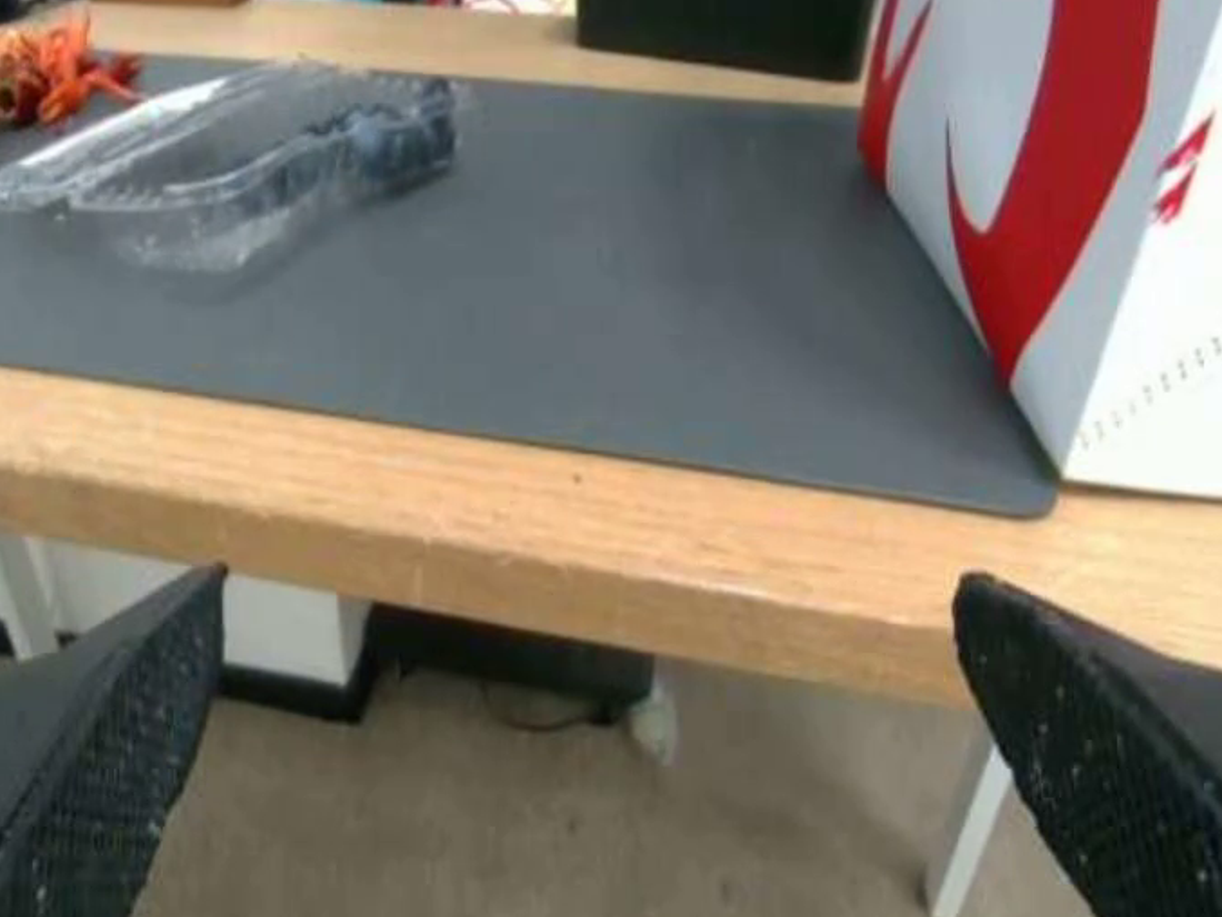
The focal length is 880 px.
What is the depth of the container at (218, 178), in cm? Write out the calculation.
True size ≈ 21.4 cm
Opposite edges: (52, 229), (459, 106)
Size in pixels = √((459 - 52)² + (229 - 106)²) = 425 px
Depth = focal length × true size / size in pixels = 880 × 21.4 / 425 = 44.3 cm
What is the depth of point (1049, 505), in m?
0.281
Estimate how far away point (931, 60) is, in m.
0.379
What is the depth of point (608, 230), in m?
0.441
